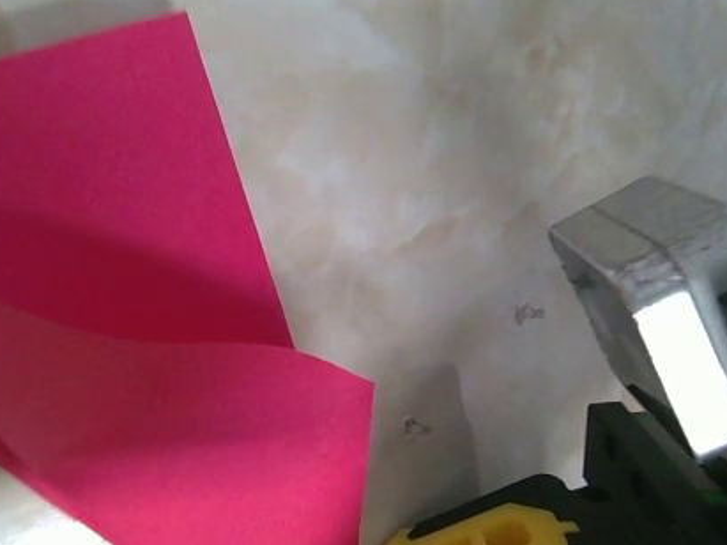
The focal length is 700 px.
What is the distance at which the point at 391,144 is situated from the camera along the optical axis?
6.20 inches

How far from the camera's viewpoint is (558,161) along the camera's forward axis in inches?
8.08

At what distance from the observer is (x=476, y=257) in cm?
18.3

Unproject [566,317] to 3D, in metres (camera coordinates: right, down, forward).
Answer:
(0.062, 0.014, 0.217)

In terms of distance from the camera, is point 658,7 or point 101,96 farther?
point 658,7

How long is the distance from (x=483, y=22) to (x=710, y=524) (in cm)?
12.3

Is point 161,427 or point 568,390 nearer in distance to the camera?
point 161,427

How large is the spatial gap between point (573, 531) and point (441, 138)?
0.092 meters

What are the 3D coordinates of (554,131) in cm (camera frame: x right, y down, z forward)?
(5.2, -3.8, 20.2)

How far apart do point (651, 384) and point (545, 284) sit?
0.081m

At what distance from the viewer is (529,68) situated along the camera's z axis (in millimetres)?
192

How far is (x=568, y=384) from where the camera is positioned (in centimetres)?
22.3

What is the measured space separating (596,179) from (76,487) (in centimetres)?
17.5

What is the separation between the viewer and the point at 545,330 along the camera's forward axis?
21.0cm

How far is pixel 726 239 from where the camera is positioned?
111mm

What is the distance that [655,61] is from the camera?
0.241m

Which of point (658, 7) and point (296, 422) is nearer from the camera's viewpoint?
point (296, 422)
